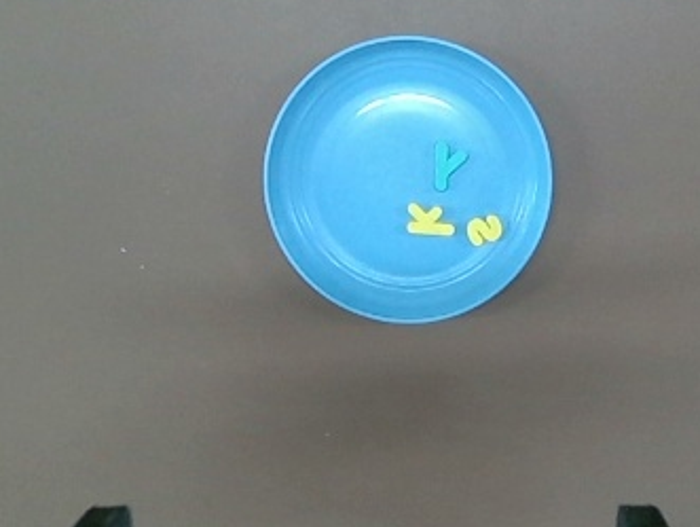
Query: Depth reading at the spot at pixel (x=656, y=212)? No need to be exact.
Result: Looks like 567 mm.
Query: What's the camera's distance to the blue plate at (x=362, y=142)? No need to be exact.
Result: Looks like 571 mm.
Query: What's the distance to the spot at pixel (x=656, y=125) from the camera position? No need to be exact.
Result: 554 mm, roughly.
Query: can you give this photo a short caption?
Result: small colorful pieces on a plate
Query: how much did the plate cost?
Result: i can't tell the price from a photo.
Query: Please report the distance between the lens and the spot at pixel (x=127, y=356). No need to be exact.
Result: Roughly 631 mm from the viewpoint.
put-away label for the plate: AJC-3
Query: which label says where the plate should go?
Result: the plate should go to AJC-3.
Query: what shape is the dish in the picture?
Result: it's round.
